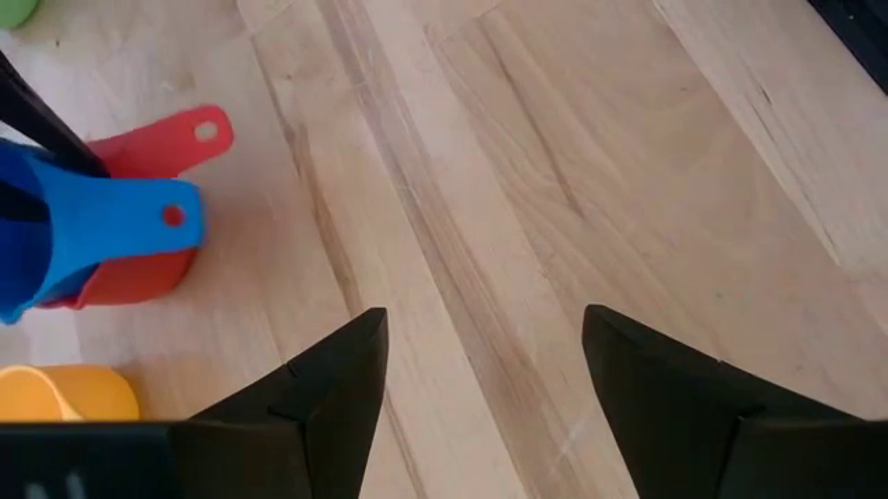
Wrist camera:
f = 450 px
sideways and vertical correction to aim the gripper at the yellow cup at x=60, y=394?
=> Left by 0.200m, down by 0.083m.
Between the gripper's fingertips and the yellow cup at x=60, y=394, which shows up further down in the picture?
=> The yellow cup at x=60, y=394.
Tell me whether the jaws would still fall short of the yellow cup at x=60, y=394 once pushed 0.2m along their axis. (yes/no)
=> No.
